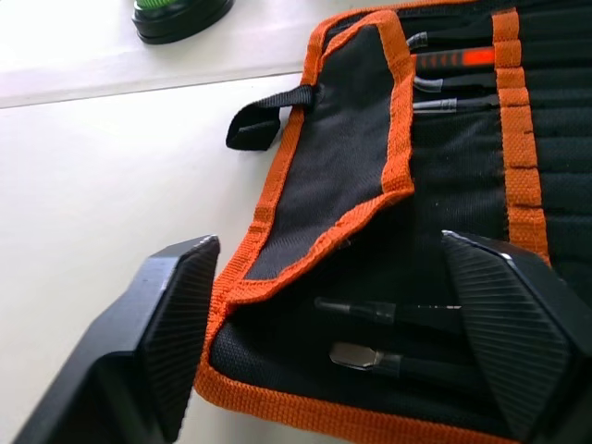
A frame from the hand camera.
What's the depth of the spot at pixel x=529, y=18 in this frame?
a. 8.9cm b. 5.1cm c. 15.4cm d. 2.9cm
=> c
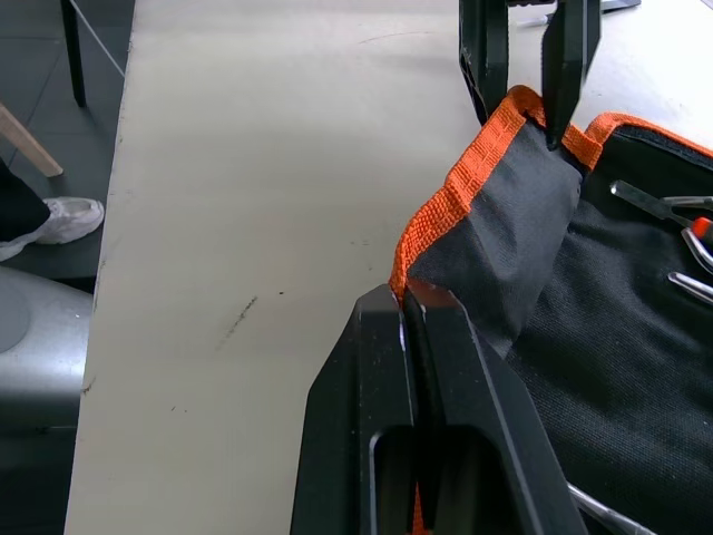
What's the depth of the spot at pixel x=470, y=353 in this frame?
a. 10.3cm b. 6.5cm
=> b
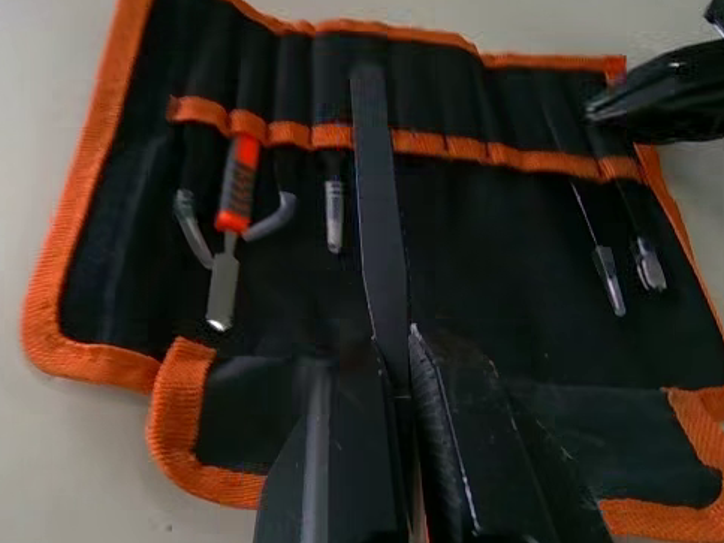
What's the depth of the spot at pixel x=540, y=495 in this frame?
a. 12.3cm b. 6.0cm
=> b
